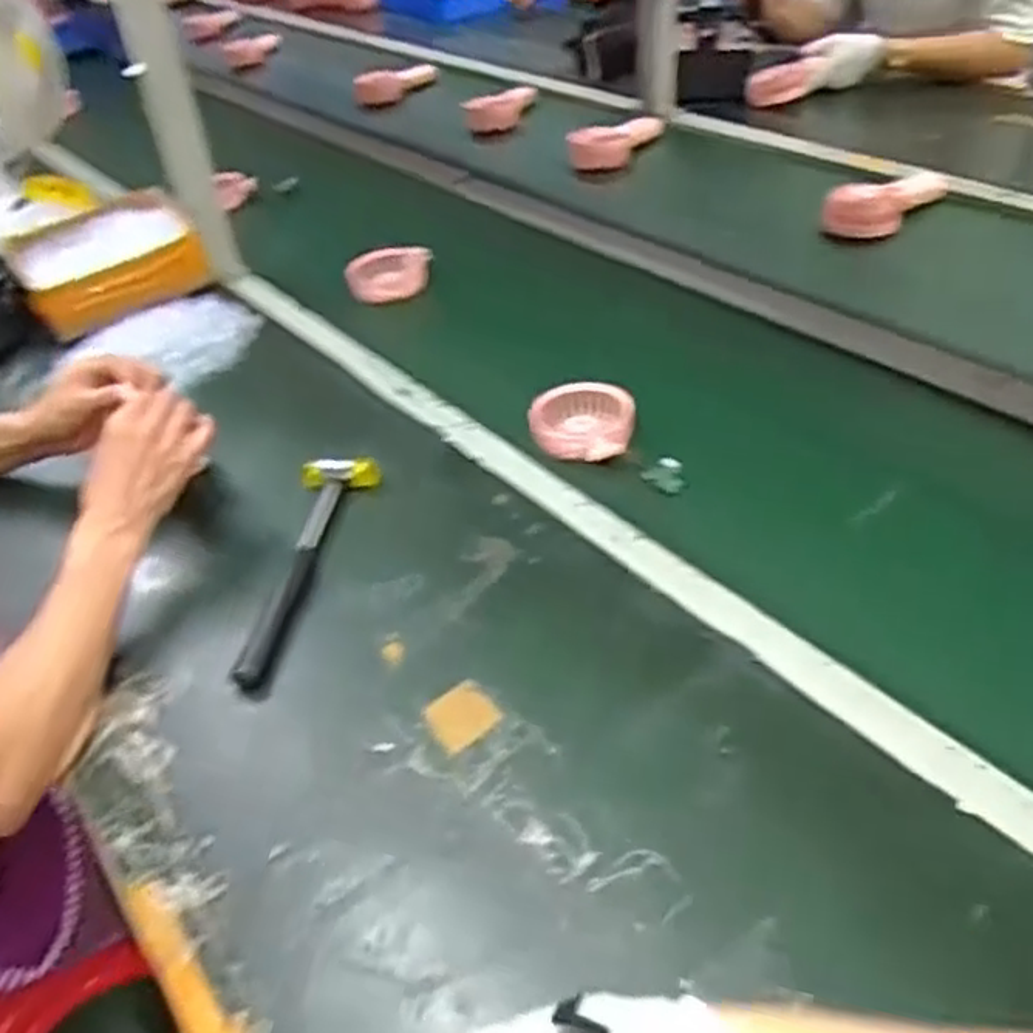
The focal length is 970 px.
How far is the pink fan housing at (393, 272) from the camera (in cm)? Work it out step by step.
Edge pixels: (344, 279), (430, 272)
True size ≈ 10.5 cm
Apparent size = √((430 - 344)² + (279 - 272)²) = 86 px
Depth = focal length × true size / apparent size = 970 × 10.5 / 86 = 118.4 cm
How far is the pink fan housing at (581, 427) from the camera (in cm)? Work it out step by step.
Edge pixels: (527, 419), (636, 419)
True size ≈ 10.0 cm
Apparent size = 636 - 527 = 109 px
Depth = focal length × true size / apparent size = 970 × 10.0 / 109 = 89.0 cm
